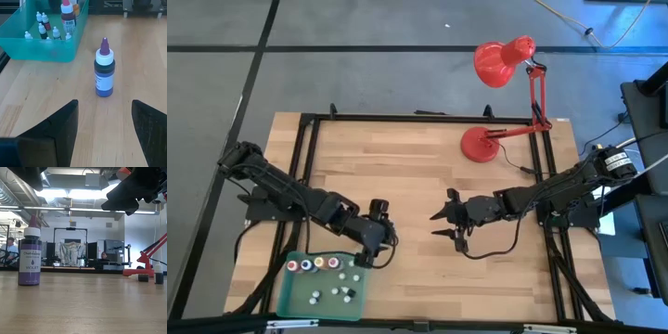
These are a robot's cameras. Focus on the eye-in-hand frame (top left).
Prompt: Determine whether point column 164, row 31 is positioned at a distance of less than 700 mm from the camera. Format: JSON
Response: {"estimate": true}

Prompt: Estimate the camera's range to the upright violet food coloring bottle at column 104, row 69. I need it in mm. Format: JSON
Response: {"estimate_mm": 241}

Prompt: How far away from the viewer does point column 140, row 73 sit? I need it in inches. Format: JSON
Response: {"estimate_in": 12.7}

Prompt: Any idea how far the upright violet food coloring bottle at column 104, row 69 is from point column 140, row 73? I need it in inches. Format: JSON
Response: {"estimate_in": 4.8}

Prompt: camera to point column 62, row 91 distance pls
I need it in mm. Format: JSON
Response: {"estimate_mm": 311}

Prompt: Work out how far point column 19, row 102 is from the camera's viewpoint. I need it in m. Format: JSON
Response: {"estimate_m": 0.302}

